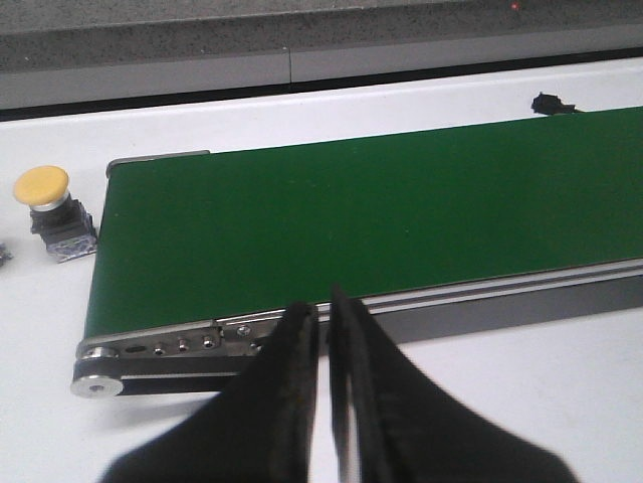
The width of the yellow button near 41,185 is 0.04 m.
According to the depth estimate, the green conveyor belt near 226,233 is 0.34 m from the camera.
